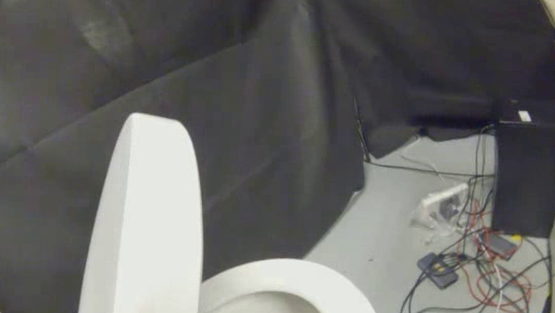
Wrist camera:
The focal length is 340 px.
Operator: Could you estimate how far the pale grey floor @ (406,214) is from the camera (inches)?
Robot: 36.4 inches
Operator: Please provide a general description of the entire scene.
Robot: A smooth white object with an upright panel and a rounded rim stands in the foreground, resembling a toilet with its lid raised. Black sheeting hangs behind it, and a pale grey floor is visible to the right. Tangled cables and small dark devices lie on that floor.
Operator: How far from the camera would you say point (230,1) is (inches)?
Robot: 32.1 inches
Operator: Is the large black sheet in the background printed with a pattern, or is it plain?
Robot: The black sheet is plain, with visible creases.
Operator: If I drew a straight line from point (42,199) to the pale grey floor @ (406,214), how long would it be (inches)?
Robot: 36.0 inches
Operator: Need to know how much deeper point (349,114) is than point (259,91). Report lengths in inches.
Robot: 10.0 inches
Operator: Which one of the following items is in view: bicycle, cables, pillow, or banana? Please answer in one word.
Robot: Cables
